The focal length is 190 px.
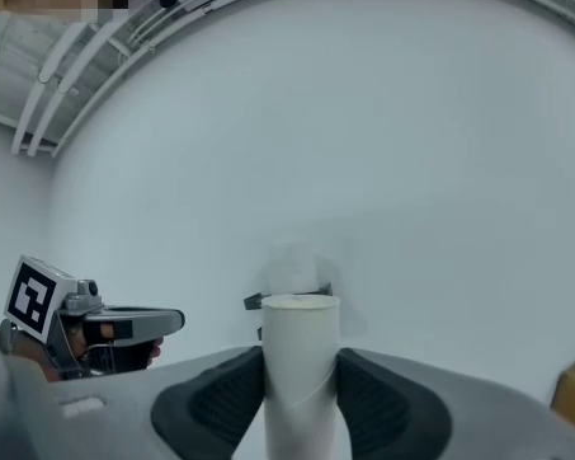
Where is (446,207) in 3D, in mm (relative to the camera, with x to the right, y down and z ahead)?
(368, -62, 372)

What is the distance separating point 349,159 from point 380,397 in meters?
0.474

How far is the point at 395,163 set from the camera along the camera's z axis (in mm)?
419

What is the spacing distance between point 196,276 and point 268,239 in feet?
0.788

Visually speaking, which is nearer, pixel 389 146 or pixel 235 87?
pixel 389 146

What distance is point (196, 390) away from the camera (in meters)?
0.051

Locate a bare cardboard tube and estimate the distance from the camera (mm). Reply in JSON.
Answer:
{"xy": [302, 374], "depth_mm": 83}

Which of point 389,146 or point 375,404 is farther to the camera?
point 389,146

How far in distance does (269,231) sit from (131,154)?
75.7 cm

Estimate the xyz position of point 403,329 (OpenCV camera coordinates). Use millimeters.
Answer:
(261, 219, 353)

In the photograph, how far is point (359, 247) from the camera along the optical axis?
41.0cm

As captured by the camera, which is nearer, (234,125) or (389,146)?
(389,146)

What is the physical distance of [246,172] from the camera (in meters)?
0.512

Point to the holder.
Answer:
[288, 301]

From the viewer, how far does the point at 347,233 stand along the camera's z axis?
422 millimetres

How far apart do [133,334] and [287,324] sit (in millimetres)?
180

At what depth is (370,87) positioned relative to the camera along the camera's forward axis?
0.468m

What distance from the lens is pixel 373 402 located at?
59 millimetres

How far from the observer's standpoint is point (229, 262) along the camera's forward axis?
19.04 inches
